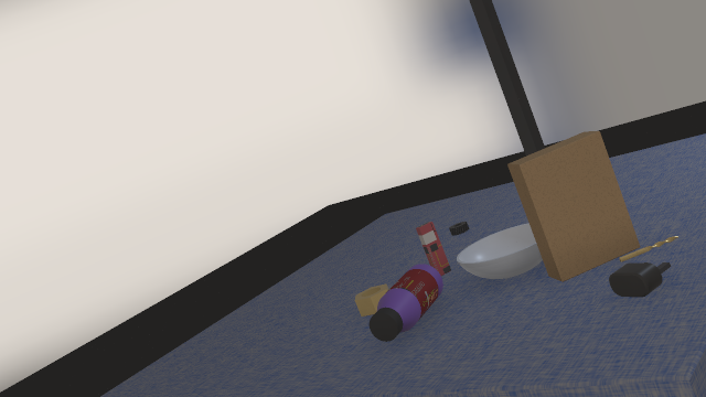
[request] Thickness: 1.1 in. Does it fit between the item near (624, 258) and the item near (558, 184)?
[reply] no
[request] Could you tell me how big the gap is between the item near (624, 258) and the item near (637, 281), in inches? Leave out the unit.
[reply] 2.3
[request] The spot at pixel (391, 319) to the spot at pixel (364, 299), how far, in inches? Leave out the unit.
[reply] 5.6
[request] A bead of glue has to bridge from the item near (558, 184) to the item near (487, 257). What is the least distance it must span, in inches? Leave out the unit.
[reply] 0.6
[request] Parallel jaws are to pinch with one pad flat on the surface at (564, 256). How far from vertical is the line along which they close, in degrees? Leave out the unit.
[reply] 90
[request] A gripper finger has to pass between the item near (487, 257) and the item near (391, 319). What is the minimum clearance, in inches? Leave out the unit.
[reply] 0.9
